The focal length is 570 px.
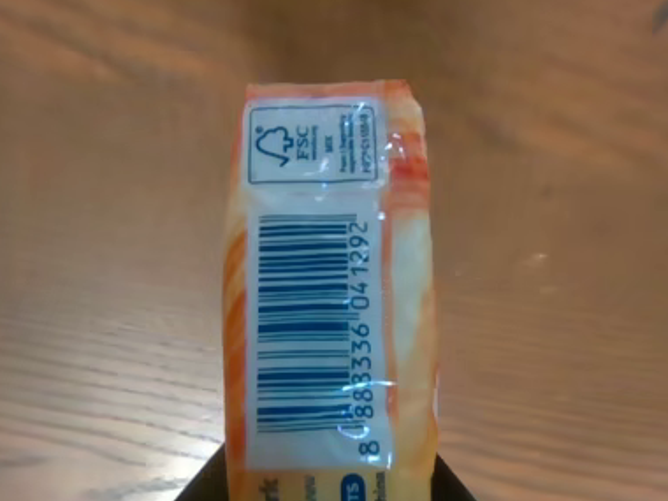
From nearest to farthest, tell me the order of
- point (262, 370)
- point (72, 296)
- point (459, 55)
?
1. point (262, 370)
2. point (72, 296)
3. point (459, 55)

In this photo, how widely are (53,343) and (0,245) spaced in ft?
0.167

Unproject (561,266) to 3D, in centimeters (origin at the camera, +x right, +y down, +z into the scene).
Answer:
(11.8, 0.8, 29.9)

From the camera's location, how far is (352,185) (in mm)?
70

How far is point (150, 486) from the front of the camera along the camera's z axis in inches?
10.73

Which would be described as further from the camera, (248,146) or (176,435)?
(176,435)

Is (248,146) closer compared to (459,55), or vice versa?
(248,146)

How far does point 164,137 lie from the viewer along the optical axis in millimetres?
264

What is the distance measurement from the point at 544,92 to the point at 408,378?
264 mm

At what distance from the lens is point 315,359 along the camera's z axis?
6.5 cm

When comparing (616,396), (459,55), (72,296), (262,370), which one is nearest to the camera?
(262,370)

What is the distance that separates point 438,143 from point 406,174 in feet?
0.732

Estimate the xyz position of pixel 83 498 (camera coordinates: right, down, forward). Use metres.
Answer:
(-0.120, 0.119, 0.268)

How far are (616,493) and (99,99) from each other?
13.15 inches

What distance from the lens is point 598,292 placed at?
0.303m

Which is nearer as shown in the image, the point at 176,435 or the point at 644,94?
the point at 176,435

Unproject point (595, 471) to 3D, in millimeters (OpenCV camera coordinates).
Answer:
(141, 119, 309)

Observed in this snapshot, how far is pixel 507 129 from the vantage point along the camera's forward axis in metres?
0.290

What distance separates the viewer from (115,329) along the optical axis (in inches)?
10.46

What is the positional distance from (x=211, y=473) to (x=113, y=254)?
21.1 cm

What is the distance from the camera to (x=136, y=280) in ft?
0.873

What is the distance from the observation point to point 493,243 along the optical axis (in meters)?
0.292
